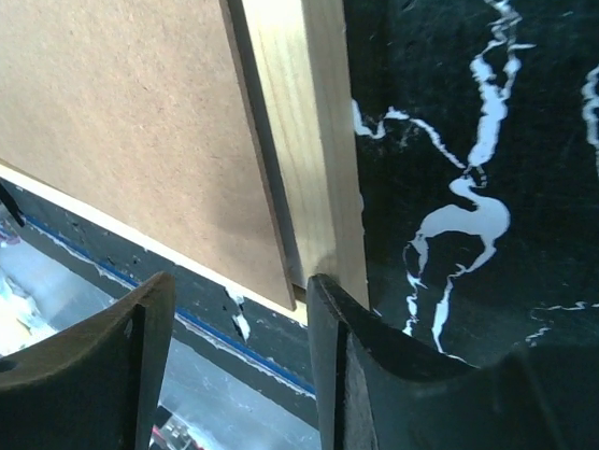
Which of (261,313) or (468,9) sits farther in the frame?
(261,313)

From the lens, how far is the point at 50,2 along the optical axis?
5.61 inches

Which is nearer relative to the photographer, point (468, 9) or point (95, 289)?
point (468, 9)

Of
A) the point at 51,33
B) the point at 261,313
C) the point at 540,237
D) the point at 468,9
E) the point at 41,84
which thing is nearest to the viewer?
the point at 468,9

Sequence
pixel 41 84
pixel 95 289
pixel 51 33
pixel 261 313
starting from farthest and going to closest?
1. pixel 95 289
2. pixel 261 313
3. pixel 41 84
4. pixel 51 33

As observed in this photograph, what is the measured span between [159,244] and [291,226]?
0.311 ft

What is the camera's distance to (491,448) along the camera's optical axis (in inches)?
1.60

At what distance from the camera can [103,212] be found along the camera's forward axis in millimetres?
234

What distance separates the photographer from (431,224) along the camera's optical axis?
131 mm

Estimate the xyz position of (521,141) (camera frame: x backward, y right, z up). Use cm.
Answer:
(-10.1, 4.6, 1.7)

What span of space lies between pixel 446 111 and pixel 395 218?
1.56 inches

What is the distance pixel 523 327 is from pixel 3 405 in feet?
0.434

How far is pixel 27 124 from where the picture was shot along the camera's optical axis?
0.219 meters

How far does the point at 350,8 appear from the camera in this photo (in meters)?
0.103

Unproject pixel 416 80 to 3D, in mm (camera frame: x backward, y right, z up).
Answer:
(-105, 26, 32)

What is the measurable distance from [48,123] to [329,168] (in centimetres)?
14.9

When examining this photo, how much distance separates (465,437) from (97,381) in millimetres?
58

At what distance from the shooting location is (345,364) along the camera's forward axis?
0.282 ft

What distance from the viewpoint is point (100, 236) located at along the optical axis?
0.321m

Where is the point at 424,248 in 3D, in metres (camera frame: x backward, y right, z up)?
(-0.139, 0.036, -0.007)

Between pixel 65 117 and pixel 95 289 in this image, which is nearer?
pixel 65 117

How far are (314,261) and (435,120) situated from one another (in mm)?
60

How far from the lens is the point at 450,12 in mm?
92
